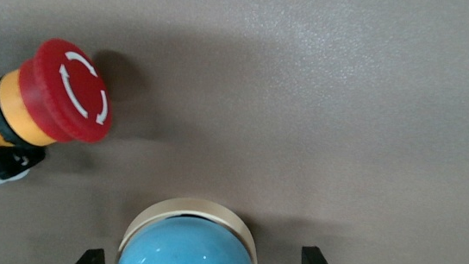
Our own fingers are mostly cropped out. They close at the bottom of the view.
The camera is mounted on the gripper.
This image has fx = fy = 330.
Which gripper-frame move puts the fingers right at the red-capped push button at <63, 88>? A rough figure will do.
You'd move 0.04 meters to the left, 0.08 meters up and 0.05 meters back.
